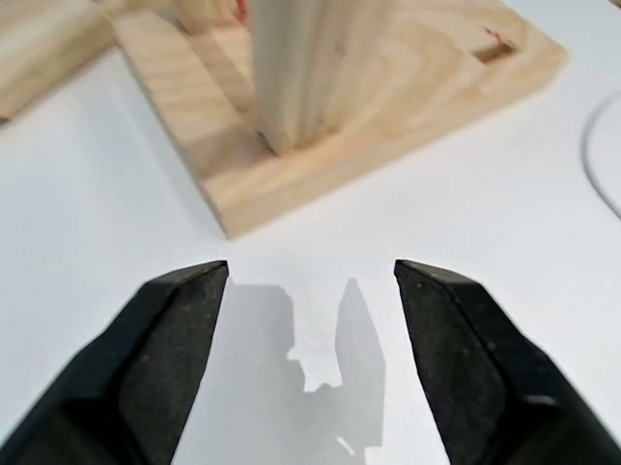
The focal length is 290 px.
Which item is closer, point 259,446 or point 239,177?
point 259,446

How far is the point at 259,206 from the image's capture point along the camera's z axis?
139 mm

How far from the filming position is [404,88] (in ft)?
0.555

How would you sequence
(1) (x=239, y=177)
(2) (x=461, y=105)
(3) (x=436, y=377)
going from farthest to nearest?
(2) (x=461, y=105)
(1) (x=239, y=177)
(3) (x=436, y=377)

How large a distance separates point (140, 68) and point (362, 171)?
0.138m

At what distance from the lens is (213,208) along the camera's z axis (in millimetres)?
138

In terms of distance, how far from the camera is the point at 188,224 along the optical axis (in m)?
0.144

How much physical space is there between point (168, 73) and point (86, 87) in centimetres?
6.0

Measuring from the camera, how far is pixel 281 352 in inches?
4.93

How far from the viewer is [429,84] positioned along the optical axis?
0.172 m

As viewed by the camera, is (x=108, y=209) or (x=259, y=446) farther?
(x=108, y=209)

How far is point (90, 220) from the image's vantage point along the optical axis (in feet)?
0.468

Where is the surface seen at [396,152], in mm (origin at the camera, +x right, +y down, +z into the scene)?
(49, -56, 166)

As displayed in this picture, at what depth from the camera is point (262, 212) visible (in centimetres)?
14.3

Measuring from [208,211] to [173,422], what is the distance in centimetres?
10.2

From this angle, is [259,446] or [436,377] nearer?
[436,377]

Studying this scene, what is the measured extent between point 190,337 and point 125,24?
21.5 cm

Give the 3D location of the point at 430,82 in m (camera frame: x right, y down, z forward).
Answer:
(0.071, -0.099, 0.173)

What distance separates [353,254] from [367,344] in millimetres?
42

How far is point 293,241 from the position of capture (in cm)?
14.4

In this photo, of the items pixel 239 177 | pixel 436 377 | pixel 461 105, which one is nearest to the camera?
pixel 436 377

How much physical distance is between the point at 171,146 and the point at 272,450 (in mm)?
156

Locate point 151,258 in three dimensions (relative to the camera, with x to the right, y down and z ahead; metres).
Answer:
(-0.073, 0.003, 0.136)
